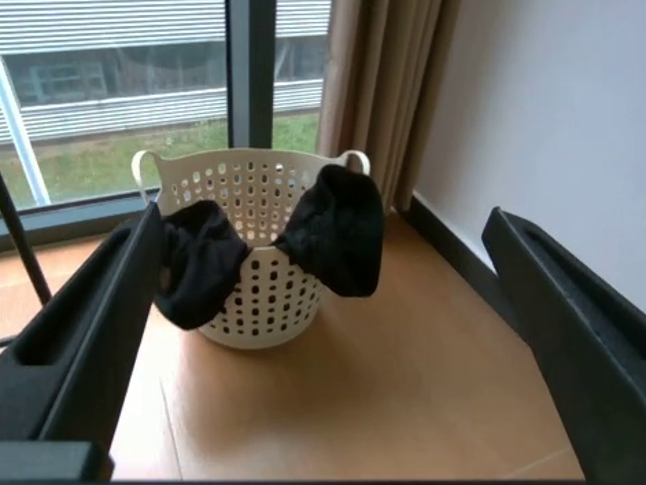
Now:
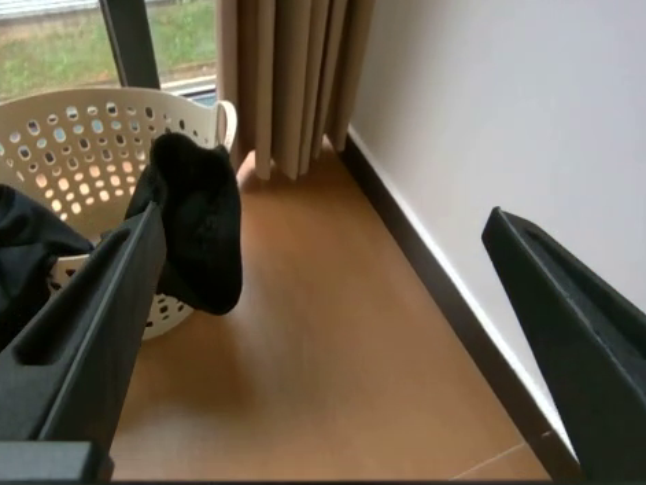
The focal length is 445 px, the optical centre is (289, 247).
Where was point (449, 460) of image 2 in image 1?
out of view
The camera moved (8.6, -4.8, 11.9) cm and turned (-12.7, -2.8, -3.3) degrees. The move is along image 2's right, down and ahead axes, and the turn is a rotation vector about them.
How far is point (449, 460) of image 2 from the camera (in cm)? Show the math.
In image 1: out of view, so can't triangulate
Depth ≈ 74.0 cm
